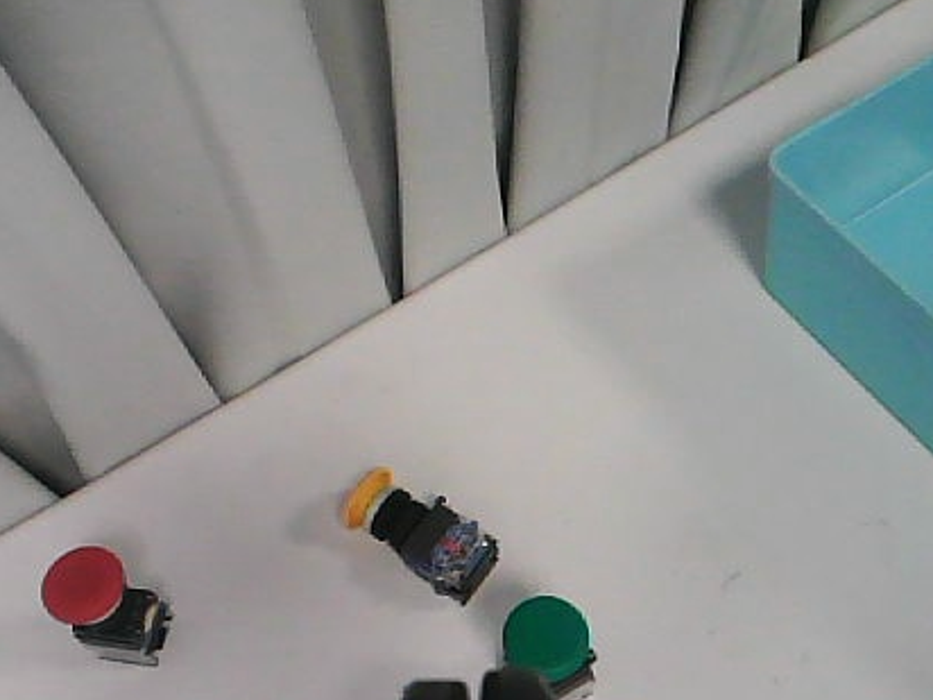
Question: If the tipped-over yellow button at (379, 479) were turned to face the red button at (82, 587), would it be facing to the left or right in the photo?
Answer: left

Question: Someone behind the camera is looking at the red button at (82, 587). Which way should they turn their head to see the tipped-over yellow button at (379, 479), right or left?
Answer: right

Question: Discarding the one that sits higher in the picture, which of the tipped-over yellow button at (379, 479) or the red button at (82, 587) is kept?
Answer: the red button

